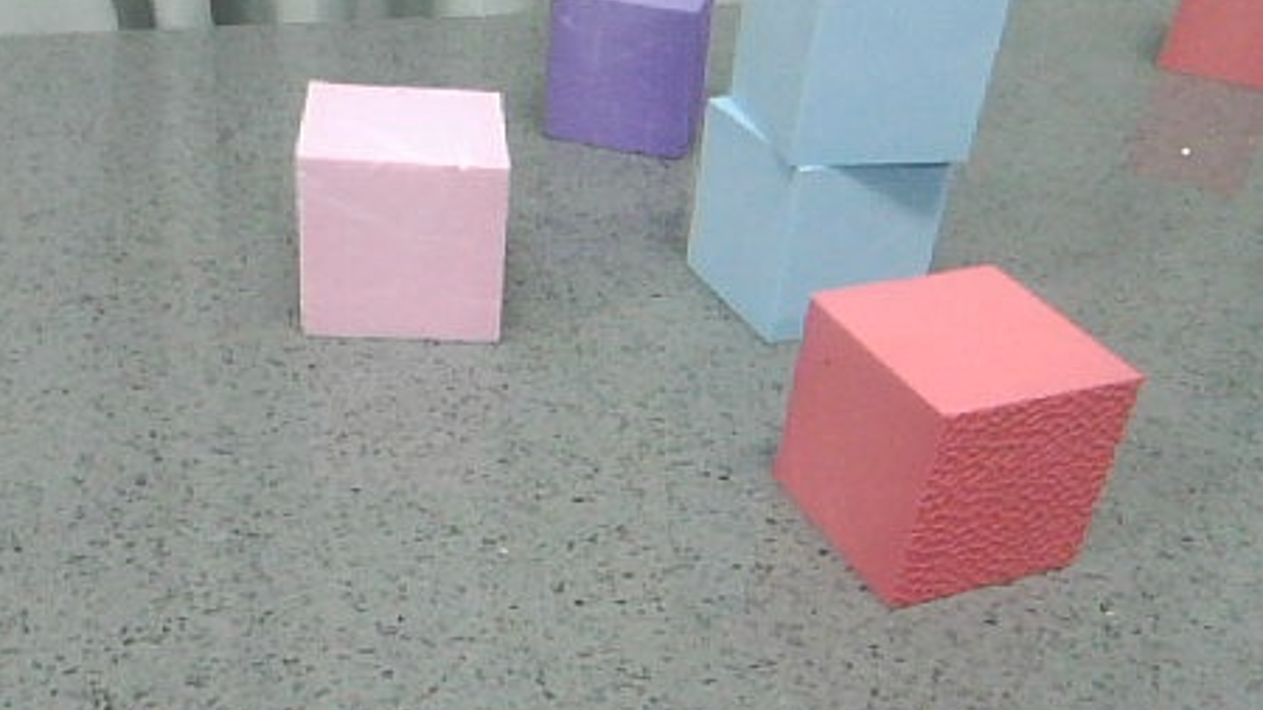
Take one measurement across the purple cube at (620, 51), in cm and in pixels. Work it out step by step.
Physical size: about 6.3 cm
Opposite edges: (548, 44), (704, 61)
Apparent size = sqrt((704 - 548)^2 + (61 - 44)^2) = 157 px
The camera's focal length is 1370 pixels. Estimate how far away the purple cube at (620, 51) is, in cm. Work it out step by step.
Depth = focal length * physical size / apparent size = 1370 * 6.3 / 157 = 55.0 cm
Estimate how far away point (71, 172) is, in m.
0.51
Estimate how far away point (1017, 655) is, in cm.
34.4
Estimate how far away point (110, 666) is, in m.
0.32
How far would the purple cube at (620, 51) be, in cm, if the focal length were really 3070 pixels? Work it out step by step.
Depth = focal length * physical size / apparent size = 3070 * 6.3 / 157 = 123.2 cm
